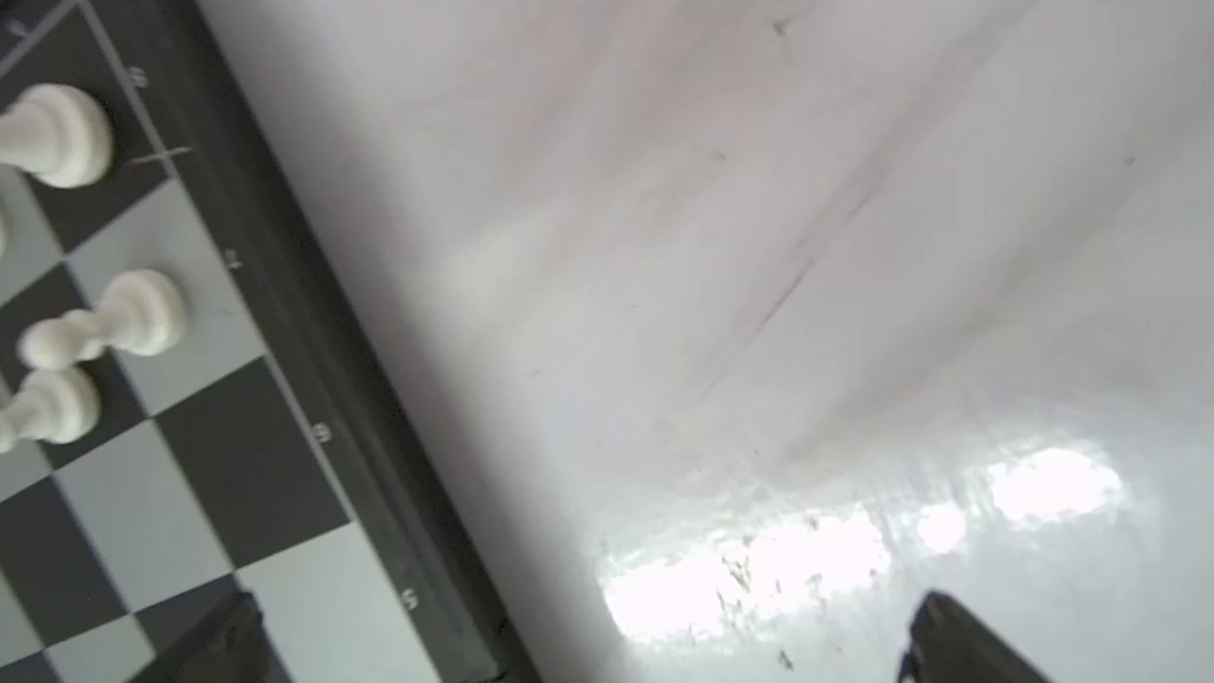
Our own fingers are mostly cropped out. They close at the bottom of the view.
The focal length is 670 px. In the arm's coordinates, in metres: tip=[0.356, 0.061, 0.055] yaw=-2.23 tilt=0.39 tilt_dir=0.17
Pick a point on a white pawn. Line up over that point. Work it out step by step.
White pawn: pixel (139, 315)
Spot straight below the gripper: (639, 474)
Gap right in the image ≈ -0.092 m
Gap up in the image ≈ 0.031 m
Image right, in the arm's axes = (cos(yaw), sin(yaw)) = (cos(-2.23), sin(-2.23)) = (-0.612, -0.790)
Image up, in the arm's axes = (-sin(yaw), cos(yaw)) = (0.790, -0.612)
Move = gap right × image right + gap up × image up = -0.092 × (-0.612, -0.790) + 0.031 × (0.790, -0.612) = (0.081, 0.054) m
Goal = tip + move = (0.356, 0.061) + (0.081, 0.054) = (0.437, 0.115) m
Length of the move = √(0.081² + 0.054²) = 0.097 m
Lined up before moving (within 0.02 m)? 0.097 ≥ 0.02, so no
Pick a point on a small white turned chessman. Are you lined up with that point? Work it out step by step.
Small white turned chessman: pixel (47, 137)
Spot straight below the gripper: (639, 474)
Gap right in the image ≈ -0.103 m
Gap up in the image ≈ 0.063 m
Image right, in the arm's axes = (cos(yaw), sin(yaw)) = (cos(-2.23), sin(-2.23)) = (-0.612, -0.790)
Image up, in the arm's axes = (-sin(yaw), cos(yaw)) = (0.790, -0.612)
Move = gap right × image right + gap up × image up = -0.103 × (-0.612, -0.790) + 0.063 × (0.790, -0.612) = (0.113, 0.043) m
Goal = tip + move = (0.356, 0.061) + (0.113, 0.043) = (0.469, 0.104) m
Length of the move = √(0.113² + 0.043²) = 0.121 m
Lined up (within 0.02 m)? 0.121 ≥ 0.02, so no
